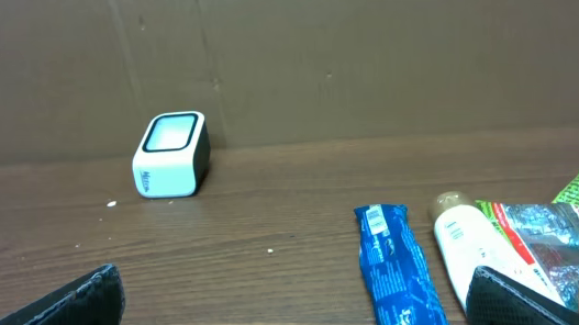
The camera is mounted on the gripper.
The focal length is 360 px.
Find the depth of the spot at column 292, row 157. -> 23.2in, roughly.
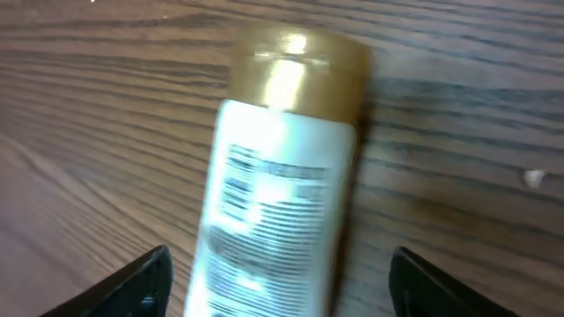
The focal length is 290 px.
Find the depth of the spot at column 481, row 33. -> 4.0in, roughly.
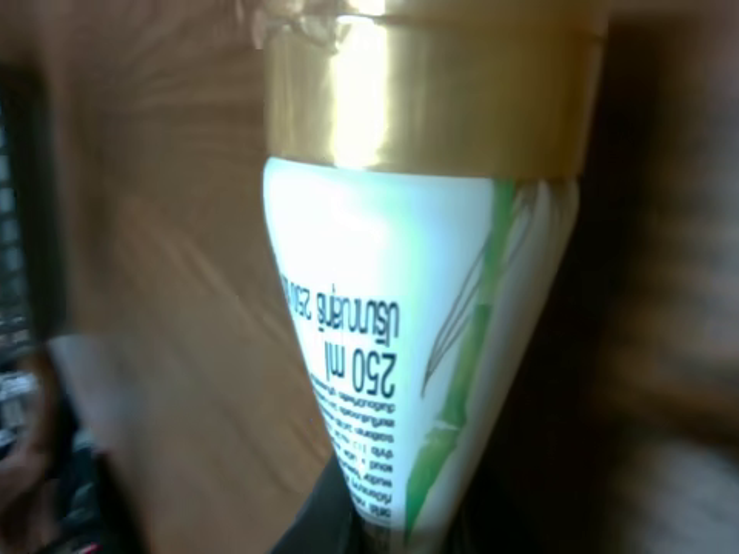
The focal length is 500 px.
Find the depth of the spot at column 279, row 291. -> 7.9in, roughly.
